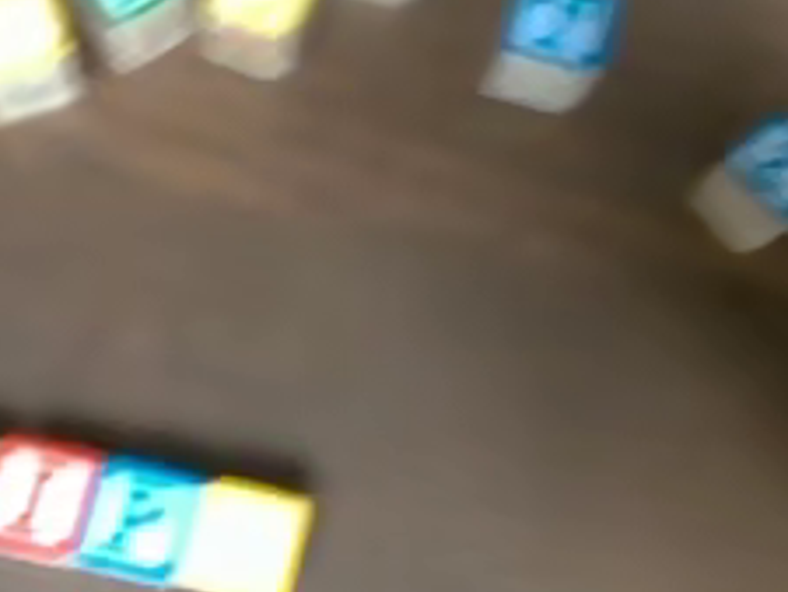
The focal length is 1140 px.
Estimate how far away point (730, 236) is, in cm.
39.6
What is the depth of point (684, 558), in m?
0.370
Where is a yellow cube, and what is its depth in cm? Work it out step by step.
Pixel: (243, 537)
Edges: (194, 528), (302, 556)
Span in the image = sqrt((302 - 194)^2 + (556 - 528)^2) = 112 px
True span ≈ 3.2 cm
Distance = focal length * true span / span in the image = 1140 * 3.2 / 112 = 32.6 cm
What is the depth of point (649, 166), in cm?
40.1
